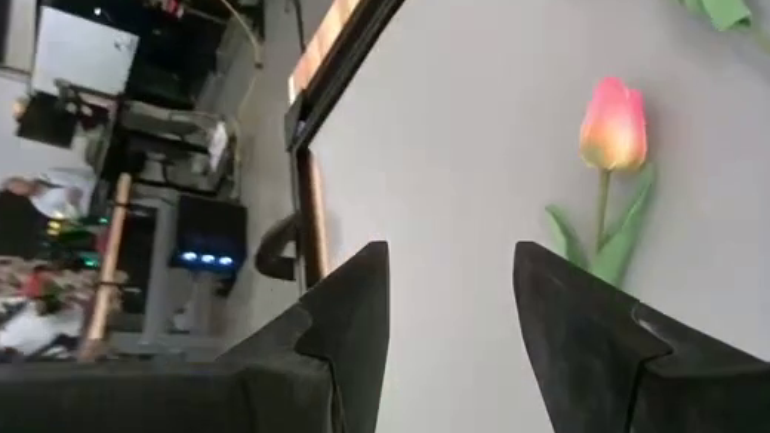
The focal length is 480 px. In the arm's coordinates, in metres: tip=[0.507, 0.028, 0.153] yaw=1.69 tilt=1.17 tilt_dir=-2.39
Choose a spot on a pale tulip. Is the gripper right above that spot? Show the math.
Pale tulip: at (610, 126)
Going straight down, the gripper lands at: (750, 337)
Error right in the image ≈ -0.018 m
Error up in the image ≈ 0.096 m
Image right, in the arm's axes = (cos(yaw), sin(yaw)) = (cos(1.69), sin(1.69)) = (-0.119, 0.993)
Image up, in the arm's axes = (-sin(yaw), cos(yaw)) = (-0.993, -0.119)
Move = error right · image right + error up · image up = -0.018 · (-0.119, 0.993) + 0.096 · (-0.993, -0.119) = (-0.093, -0.029) m
Target = tip + move = (0.507, 0.028) + (-0.093, -0.029) = (0.414, -0.001) m
Length of the move = √((-0.093)² + (-0.029)²) = 0.097 m
Lined up (within 0.02 m)? 0.097 ≥ 0.02, so no
